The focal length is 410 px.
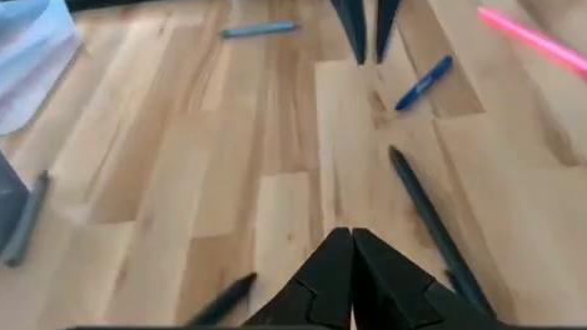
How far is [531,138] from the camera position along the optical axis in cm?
28.3

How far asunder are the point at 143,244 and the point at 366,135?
0.585 ft

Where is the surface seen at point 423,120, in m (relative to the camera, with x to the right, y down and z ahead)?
(0.103, -0.035, 0.315)

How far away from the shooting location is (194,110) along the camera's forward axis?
373 millimetres

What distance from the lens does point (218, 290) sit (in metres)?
0.240

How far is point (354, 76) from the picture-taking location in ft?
1.216

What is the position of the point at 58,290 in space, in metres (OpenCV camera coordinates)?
(-0.147, 0.079, 0.259)

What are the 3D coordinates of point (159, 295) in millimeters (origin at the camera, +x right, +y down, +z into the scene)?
(-80, 78, 245)

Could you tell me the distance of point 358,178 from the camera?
0.934 ft

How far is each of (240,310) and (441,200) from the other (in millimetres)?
142

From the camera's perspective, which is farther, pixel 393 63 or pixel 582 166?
pixel 393 63

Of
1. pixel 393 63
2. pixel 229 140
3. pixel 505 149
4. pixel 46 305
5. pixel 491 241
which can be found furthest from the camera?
pixel 393 63

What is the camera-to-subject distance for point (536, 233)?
23.0 centimetres

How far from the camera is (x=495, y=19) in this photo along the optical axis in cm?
40.0

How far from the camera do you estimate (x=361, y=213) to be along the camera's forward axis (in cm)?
26.3

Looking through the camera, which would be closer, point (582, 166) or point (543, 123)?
point (582, 166)

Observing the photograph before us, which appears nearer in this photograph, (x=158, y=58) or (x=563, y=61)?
(x=563, y=61)

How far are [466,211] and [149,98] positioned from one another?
0.304 metres

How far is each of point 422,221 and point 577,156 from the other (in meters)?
0.121

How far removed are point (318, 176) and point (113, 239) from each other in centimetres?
14.7

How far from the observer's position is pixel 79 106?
16.07 inches

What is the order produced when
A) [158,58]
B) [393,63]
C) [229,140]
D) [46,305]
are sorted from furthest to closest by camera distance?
1. [158,58]
2. [393,63]
3. [229,140]
4. [46,305]

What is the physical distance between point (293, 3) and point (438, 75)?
22.8cm
